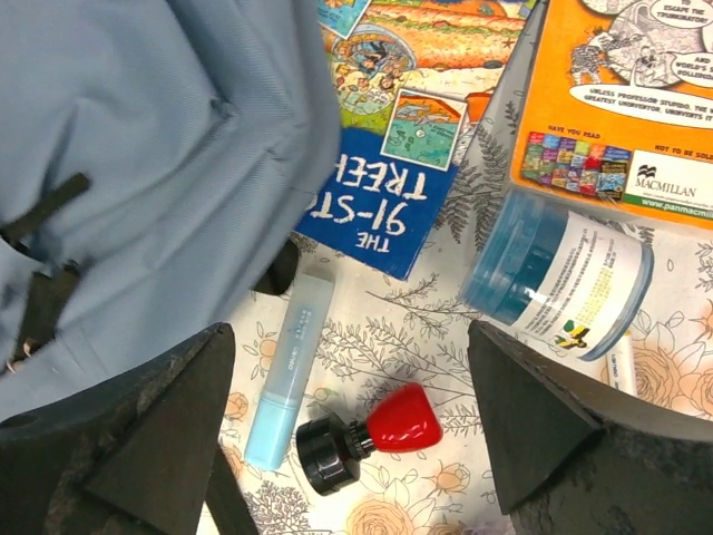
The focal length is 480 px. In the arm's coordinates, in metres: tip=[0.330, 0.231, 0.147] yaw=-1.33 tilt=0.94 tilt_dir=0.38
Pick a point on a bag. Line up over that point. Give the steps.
Bag: pixel (106, 142)
Where the gripper would land: (397, 314)
Gap right in the picture ≈ -0.152 m
Gap up in the picture ≈ 0.097 m
Picture right, in the arm's axes = (cos(yaw), sin(yaw)) = (cos(-1.33), sin(-1.33)) = (0.238, -0.971)
Picture up, in the arm's axes = (-sin(yaw), cos(yaw)) = (0.971, 0.238)
Move = gap right × picture right + gap up × picture up = -0.152 × (0.238, -0.971) + 0.097 × (0.971, 0.238) = (0.058, 0.171) m
New position = tip + move = (0.330, 0.231) + (0.058, 0.171) = (0.388, 0.402) m
Distance to move = √(0.058² + 0.171²) = 0.181 m
Lined up before the move (within 0.02 m)? 0.181 ≥ 0.02, so no
